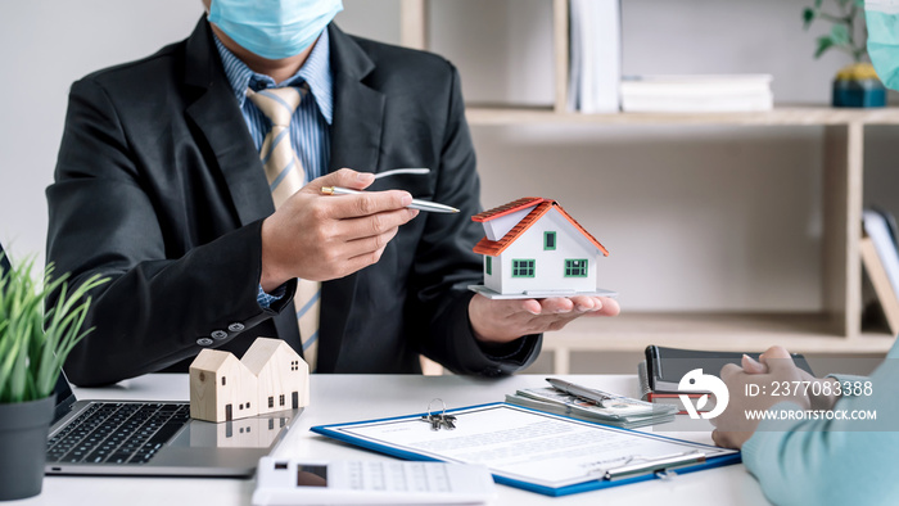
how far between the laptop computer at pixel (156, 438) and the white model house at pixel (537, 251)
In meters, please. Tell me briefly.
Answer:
About 0.41 m apart.
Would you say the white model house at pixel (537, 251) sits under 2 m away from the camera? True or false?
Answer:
True
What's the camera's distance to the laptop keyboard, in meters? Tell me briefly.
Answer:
1.12 m from the camera.
